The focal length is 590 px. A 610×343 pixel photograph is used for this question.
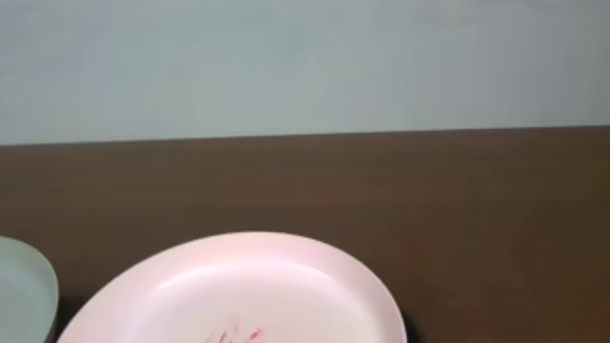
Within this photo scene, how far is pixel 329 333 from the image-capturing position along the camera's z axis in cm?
33.4

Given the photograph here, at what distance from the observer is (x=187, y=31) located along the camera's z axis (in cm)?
61.4

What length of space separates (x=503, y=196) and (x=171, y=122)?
0.36m

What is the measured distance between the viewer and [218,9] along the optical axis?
1.974 feet

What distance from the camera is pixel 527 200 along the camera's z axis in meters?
0.49

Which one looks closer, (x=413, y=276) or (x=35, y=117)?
(x=413, y=276)

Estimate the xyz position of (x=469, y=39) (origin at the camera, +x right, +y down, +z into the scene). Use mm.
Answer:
(166, -133, 592)

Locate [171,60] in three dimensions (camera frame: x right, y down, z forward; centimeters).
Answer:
(-13.8, -11.5, 62.9)

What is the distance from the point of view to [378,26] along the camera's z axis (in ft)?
1.95

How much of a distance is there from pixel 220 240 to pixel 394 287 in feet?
0.40

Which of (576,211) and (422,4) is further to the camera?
(422,4)

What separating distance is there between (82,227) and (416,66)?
0.36m

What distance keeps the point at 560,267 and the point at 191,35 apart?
419 millimetres

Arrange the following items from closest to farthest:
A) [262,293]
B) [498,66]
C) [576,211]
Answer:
[262,293], [576,211], [498,66]

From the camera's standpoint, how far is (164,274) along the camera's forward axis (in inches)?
14.56

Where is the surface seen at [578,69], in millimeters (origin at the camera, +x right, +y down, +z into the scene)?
(281, -105, 594)

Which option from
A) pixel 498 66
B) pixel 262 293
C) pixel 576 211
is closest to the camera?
pixel 262 293

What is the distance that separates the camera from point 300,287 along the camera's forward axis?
36.5 centimetres

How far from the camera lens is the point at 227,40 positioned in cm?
61.5

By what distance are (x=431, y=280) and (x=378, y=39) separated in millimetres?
290

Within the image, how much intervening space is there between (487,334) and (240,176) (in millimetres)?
296

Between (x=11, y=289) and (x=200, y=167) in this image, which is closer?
(x=11, y=289)

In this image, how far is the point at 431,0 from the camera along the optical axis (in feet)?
1.90
